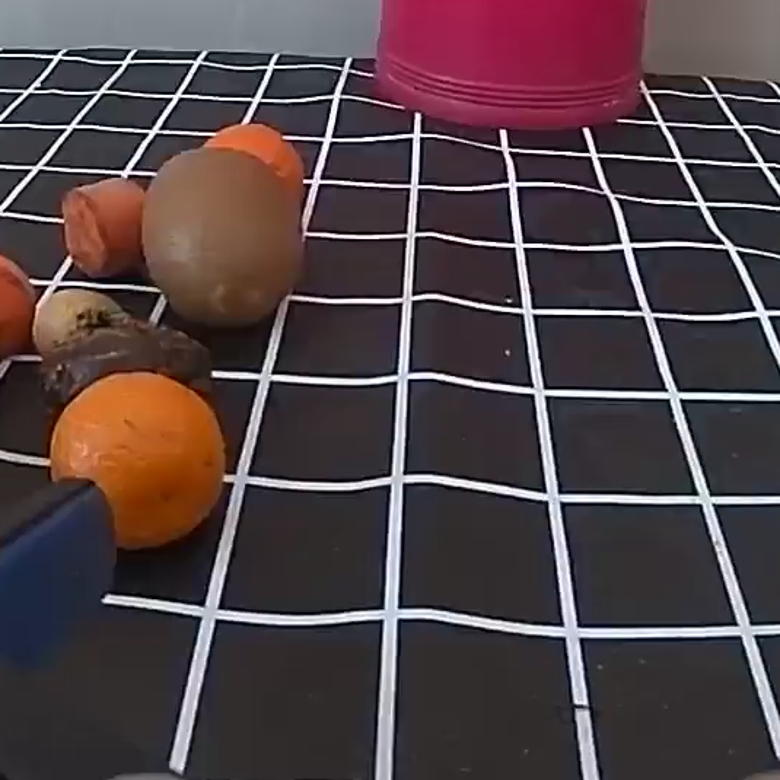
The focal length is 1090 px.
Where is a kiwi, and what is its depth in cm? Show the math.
Position in the image: (216, 228)
Edge pixels: (142, 237), (301, 237)
Size in pixels = 301 − 142 = 159 px
Actual size ≈ 4.7 cm
Distance from the camera = focal length × actual size / size in pixels = 1090 × 4.7 / 159 = 32.2 cm
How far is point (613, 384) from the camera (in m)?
0.307
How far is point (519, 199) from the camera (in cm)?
41.8
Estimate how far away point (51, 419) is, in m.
0.269
